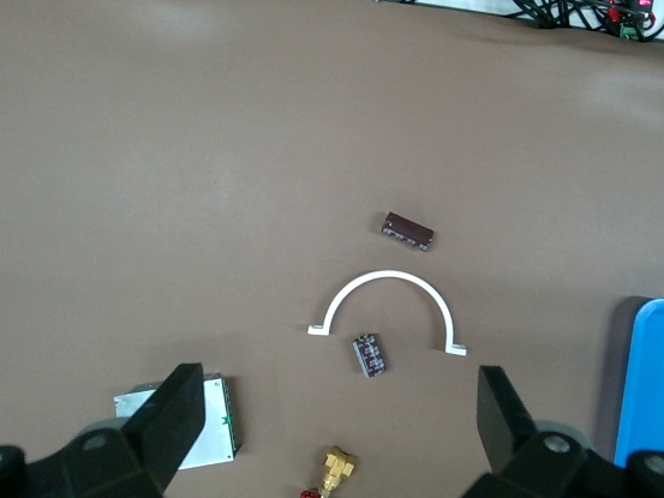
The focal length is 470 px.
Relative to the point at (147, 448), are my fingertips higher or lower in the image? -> higher
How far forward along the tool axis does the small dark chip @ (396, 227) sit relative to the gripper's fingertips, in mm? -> 422
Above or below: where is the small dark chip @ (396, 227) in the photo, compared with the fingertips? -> above
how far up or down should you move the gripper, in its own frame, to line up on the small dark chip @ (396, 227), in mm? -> up by 10
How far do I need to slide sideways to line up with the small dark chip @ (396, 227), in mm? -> right by 43
